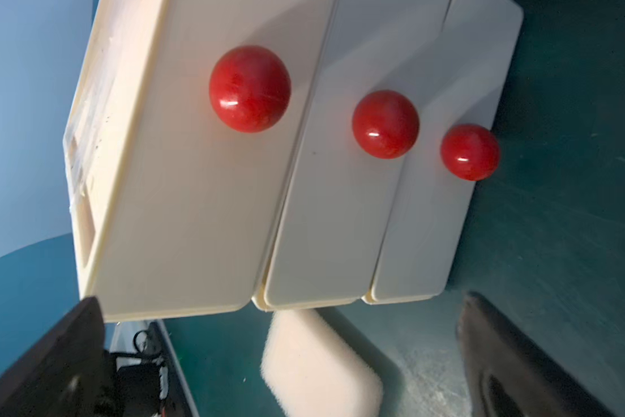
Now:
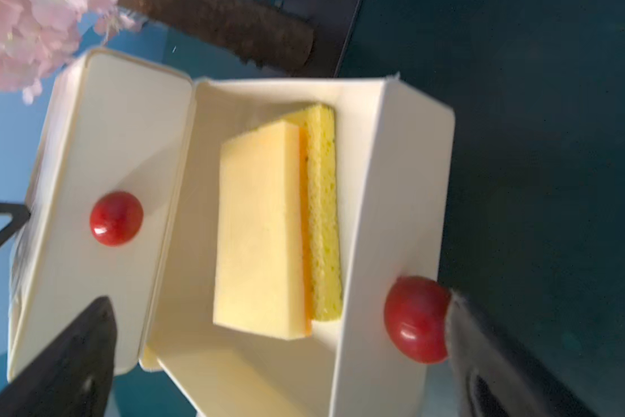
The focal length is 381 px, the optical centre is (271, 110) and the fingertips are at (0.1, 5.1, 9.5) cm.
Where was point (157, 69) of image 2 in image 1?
out of view
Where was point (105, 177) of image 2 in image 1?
[235, 20]
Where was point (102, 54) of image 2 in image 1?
out of view
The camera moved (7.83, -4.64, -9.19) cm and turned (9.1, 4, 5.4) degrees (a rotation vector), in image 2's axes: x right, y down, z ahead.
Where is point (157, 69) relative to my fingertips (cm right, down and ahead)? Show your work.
Match in image 1: out of view, so can't triangulate
Depth ≈ 26.2 cm
Right of the camera ≈ -7.9 cm
Down from the camera ≈ -2.6 cm
From the fingertips = (right, down, depth) - fingertips = (-7.9, -2.6, 26.2) - (0.1, 5.1, 9.5) = (-8.0, -7.7, 16.7) cm
If I closed now, would that point be between the fingertips? no
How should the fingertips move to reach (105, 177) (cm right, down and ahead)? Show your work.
Match in image 1: (235, 20)
Lens distortion: small
With the camera's turn undone = (235, 20) rotated by (-9.1, -4, -5.4) degrees = (204, 86)
Disparity in x = 204 - 105 = 99 px
Pixels from centre = 204 - 271 = -67 px
Depth = (focal length * move right - pixels from centre * move ahead) / disparity = (381 * 7.83 - (-67) * (-9.19)) / 99 = (2983.23 - 615.73) / 99 = 2367.5 / 99 = 23.9 cm
Right of the camera ≈ -10.4 cm
Down from the camera ≈ 3.9 cm
From the fingertips = (right, down, depth) - fingertips = (-10.4, 3.9, 23.9) - (0.1, 5.1, 9.5) = (-10.5, -1.2, 14.4) cm
If I closed now, would that point be between the fingertips? no
